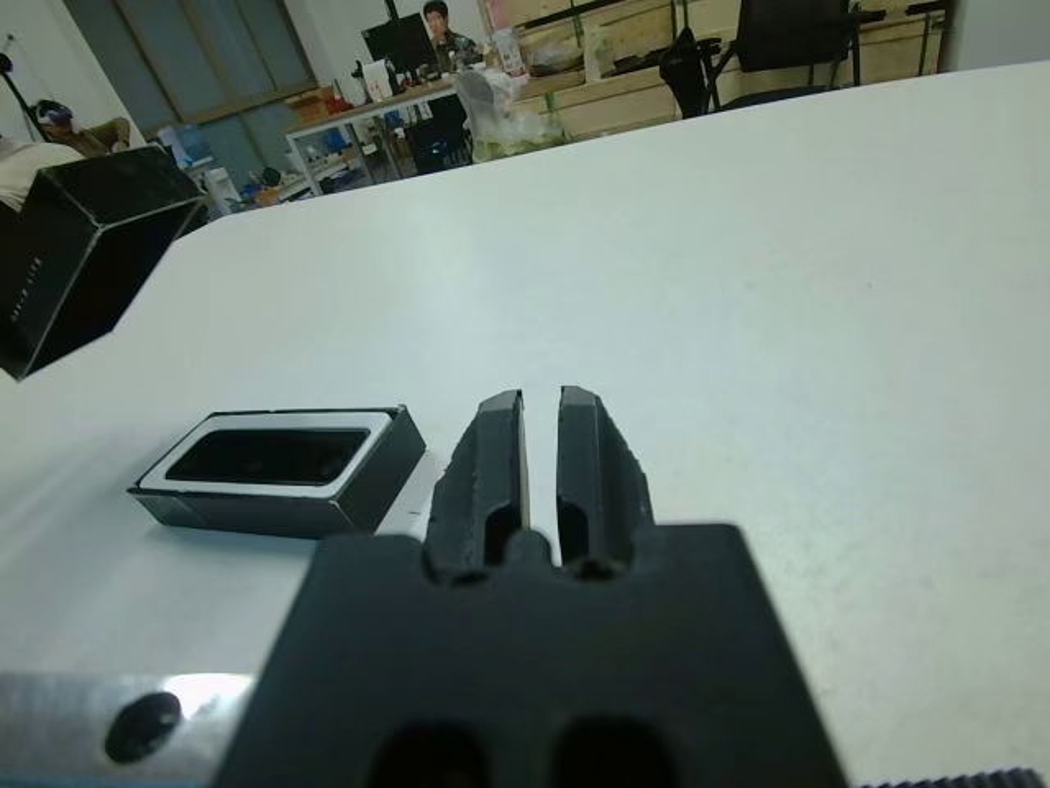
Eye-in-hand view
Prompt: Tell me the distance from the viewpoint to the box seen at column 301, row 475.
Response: 17.1 cm

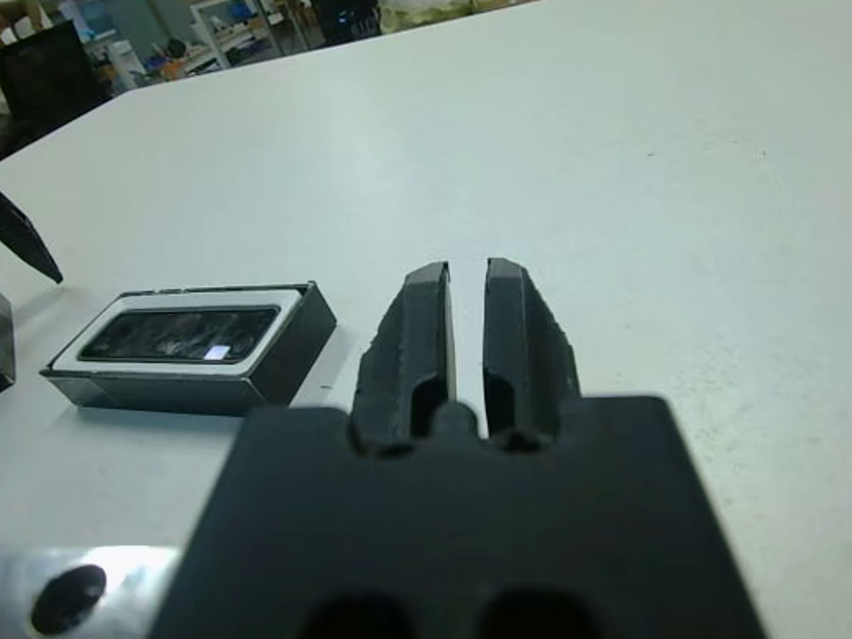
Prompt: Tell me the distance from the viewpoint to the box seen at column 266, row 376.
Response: 16.6 cm

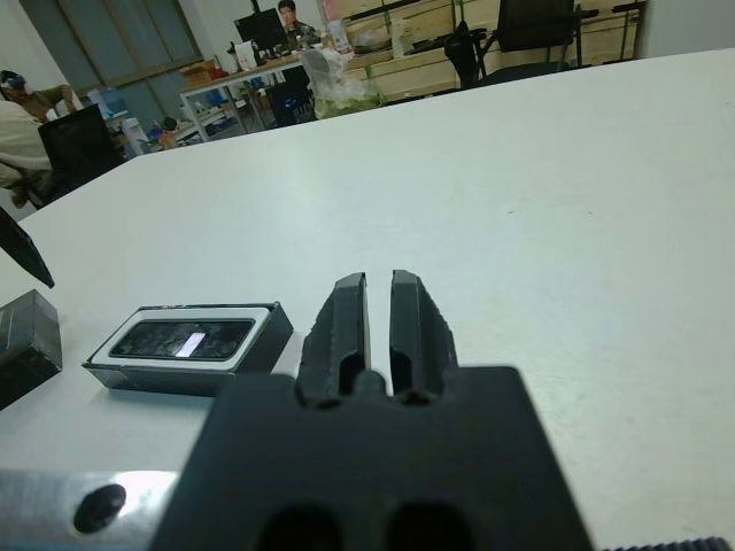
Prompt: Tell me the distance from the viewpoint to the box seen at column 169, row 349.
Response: 18.3 cm

